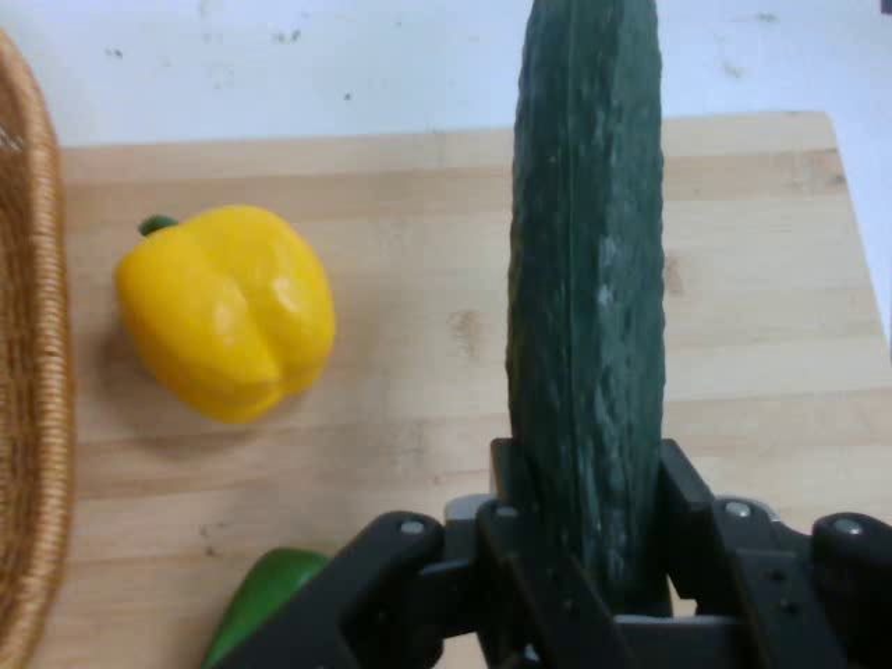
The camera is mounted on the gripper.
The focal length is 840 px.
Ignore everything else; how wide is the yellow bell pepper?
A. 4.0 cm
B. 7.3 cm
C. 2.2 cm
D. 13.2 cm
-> B
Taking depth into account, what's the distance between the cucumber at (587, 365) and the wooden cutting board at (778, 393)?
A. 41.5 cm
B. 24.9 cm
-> B
